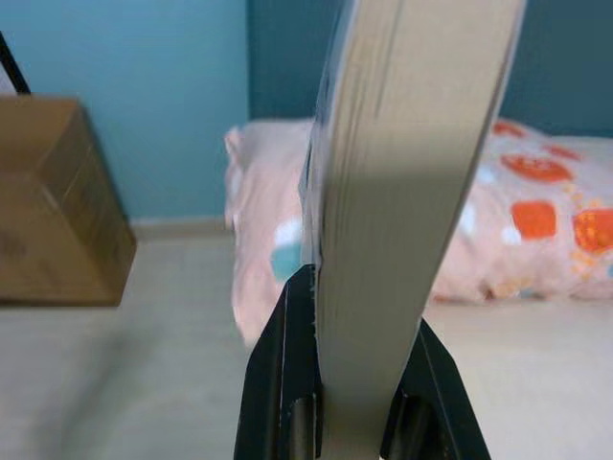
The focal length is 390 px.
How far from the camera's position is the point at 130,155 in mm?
864

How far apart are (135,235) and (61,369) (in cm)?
35.5

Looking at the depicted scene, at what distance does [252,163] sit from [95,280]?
52.8cm

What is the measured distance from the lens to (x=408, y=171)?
0.053 meters

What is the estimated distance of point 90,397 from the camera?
0.793 meters

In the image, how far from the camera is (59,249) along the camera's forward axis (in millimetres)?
753

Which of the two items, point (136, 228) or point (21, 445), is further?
point (136, 228)

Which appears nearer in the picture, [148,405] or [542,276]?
[542,276]

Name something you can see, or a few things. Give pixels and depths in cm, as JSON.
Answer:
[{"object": "patterned cover", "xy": [508, 244], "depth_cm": 44.3}]

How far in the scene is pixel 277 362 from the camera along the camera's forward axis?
0.216ft

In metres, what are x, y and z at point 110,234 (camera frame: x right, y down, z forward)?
(-0.450, 0.028, 0.870)

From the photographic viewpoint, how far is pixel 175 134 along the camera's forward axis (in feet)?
2.754

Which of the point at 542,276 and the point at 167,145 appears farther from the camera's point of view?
the point at 167,145

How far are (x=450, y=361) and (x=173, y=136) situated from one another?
2.831 feet

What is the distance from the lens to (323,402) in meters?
0.066

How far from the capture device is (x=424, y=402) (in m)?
0.063

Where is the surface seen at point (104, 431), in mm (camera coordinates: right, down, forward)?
(-411, 422, 768)

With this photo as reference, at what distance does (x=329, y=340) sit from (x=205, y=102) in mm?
814
